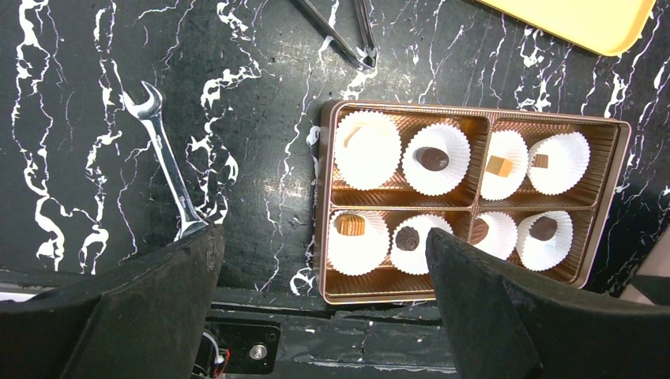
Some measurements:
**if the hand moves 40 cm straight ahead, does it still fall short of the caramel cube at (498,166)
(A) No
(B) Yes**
A

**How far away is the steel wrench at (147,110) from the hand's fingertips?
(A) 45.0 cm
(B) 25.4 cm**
B

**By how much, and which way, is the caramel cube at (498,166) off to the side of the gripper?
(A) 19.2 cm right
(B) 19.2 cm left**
A

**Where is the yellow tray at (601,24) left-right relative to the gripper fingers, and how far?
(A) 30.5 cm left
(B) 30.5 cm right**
B

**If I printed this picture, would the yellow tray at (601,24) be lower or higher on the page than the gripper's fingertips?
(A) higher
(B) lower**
A

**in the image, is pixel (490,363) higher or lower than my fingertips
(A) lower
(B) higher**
A

